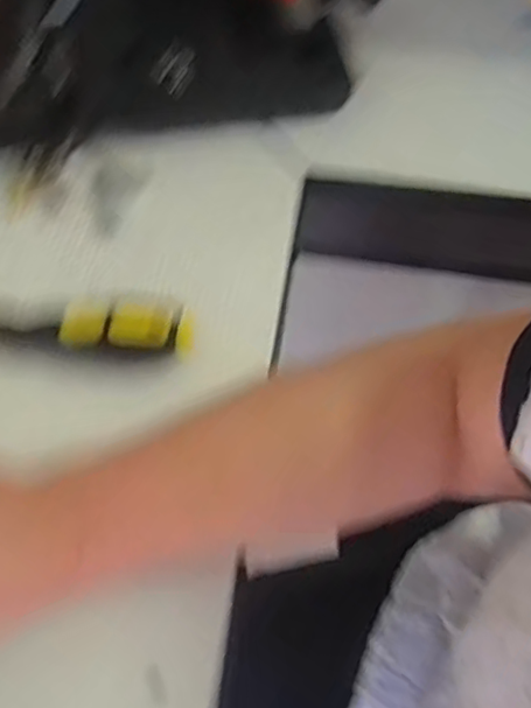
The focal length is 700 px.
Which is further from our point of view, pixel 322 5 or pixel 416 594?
pixel 416 594

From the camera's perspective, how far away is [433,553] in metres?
0.54

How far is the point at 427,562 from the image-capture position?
544 mm

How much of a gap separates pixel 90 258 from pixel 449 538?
0.34 meters

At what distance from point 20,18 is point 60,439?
1.010 feet

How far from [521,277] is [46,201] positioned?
1.251ft

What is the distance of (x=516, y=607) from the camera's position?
10.55 inches

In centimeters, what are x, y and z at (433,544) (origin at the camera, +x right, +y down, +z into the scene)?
(13.1, 14.5, 55.0)

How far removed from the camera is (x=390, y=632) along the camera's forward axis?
1.757ft

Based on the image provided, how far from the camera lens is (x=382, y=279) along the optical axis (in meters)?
0.59

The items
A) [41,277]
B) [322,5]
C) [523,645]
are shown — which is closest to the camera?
[523,645]

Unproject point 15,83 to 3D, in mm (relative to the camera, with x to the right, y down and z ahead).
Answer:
(-165, -180, 461)

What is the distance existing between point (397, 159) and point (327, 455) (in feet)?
0.69

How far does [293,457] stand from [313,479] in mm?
16

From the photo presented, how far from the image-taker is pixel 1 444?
1.241ft

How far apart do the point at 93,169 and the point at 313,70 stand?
16.0 centimetres

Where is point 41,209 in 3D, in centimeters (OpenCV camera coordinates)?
(-13.5, -8.9, 42.9)

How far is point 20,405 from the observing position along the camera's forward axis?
0.38 meters

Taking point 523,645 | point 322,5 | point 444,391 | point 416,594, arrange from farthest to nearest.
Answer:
point 416,594 > point 322,5 > point 444,391 > point 523,645

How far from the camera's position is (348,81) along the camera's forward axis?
450 millimetres

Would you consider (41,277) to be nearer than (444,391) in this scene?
No

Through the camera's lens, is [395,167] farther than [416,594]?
No

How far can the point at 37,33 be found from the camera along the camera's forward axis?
0.48m
